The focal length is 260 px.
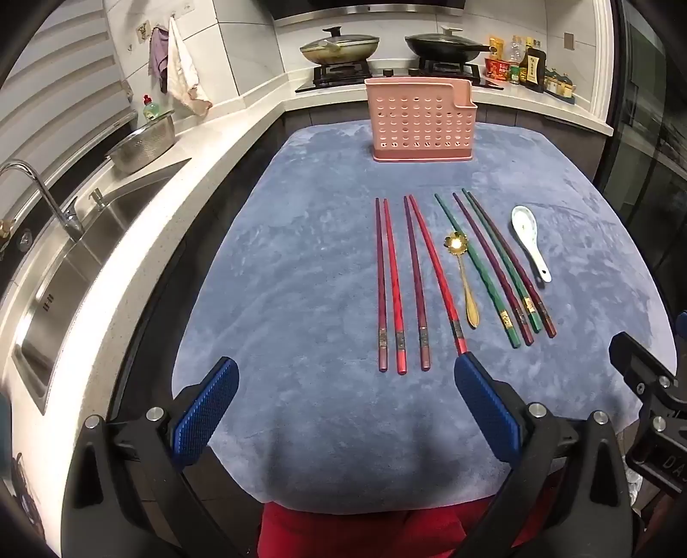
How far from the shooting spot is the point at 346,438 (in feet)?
0.61

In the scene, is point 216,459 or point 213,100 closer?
point 216,459

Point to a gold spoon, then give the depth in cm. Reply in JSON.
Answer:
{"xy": [464, 275], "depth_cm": 26.4}

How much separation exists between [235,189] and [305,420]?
481mm

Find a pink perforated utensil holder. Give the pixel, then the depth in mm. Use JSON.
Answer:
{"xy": [423, 122], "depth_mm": 360}

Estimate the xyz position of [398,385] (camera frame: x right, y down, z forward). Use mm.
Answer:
(46, 90, 207)

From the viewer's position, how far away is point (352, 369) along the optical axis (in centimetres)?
22.2

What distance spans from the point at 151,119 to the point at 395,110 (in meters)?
0.90

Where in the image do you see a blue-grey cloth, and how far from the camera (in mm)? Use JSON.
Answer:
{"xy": [301, 266], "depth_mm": 303}

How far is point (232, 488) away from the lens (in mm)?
168

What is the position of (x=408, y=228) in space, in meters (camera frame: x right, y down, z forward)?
(0.080, -0.062, 0.315)

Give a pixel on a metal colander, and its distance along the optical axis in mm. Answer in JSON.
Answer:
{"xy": [144, 144], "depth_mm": 526}

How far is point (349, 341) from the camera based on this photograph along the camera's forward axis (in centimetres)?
23.9

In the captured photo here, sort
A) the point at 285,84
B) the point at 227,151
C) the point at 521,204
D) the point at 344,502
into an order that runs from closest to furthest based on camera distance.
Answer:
the point at 344,502 < the point at 521,204 < the point at 227,151 < the point at 285,84

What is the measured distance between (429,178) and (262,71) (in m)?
0.94

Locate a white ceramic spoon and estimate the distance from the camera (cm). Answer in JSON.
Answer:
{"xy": [530, 243], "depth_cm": 26.5}

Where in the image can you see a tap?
(53, 205)

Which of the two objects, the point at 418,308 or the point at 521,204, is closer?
the point at 418,308

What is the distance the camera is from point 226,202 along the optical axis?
0.48 meters

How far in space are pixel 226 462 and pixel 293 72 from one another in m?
1.49

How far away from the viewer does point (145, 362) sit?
0.25 meters

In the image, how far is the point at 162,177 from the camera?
1.467 ft

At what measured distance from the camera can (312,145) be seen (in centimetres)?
51.8
